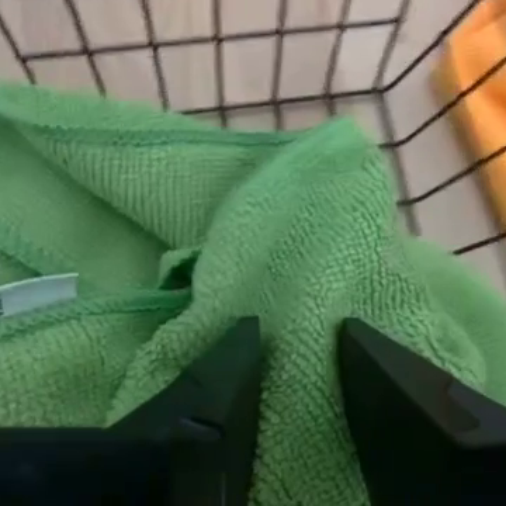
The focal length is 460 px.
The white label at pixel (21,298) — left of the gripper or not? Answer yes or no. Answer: Yes.
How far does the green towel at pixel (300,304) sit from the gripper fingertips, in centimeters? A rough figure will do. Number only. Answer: 2
